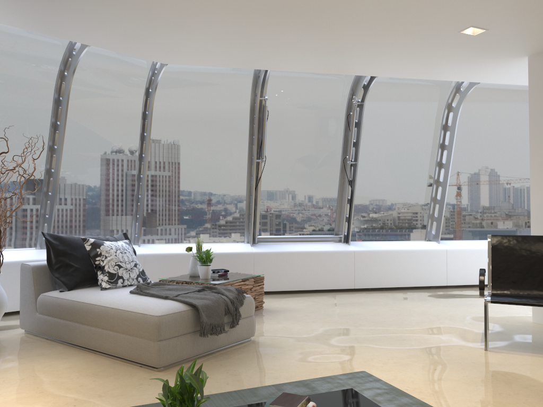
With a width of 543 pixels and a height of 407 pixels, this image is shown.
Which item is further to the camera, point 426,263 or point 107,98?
point 426,263

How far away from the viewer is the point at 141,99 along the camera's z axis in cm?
646

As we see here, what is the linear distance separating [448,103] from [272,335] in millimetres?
4804

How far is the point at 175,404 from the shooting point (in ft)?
5.95

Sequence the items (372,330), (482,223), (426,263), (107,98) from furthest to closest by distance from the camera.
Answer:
(482,223), (426,263), (107,98), (372,330)

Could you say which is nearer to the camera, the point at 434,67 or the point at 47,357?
the point at 47,357

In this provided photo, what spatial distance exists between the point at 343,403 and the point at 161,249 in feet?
15.6

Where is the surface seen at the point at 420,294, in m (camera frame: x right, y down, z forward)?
(2.18, 1.34, 6.91)

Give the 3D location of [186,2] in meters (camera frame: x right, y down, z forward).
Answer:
(-0.70, -1.65, 3.85)

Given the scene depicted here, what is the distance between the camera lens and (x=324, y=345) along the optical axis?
164 inches

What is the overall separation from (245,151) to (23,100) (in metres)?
2.94

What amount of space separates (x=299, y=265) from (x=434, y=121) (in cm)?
311

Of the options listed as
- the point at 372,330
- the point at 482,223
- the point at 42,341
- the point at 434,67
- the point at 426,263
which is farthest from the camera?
the point at 482,223

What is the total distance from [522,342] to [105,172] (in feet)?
17.4

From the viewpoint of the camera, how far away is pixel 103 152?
633 cm

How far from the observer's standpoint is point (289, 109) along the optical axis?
6924mm

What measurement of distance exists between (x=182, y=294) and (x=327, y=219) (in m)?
3.90

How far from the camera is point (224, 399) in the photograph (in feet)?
9.55

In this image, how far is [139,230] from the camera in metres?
6.74

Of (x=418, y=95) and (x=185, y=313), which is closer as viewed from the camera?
(x=185, y=313)

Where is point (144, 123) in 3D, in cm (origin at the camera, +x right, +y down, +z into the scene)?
(-178, -112, 657)

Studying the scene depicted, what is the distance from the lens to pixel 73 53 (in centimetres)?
546

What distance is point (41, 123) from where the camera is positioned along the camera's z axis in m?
5.71
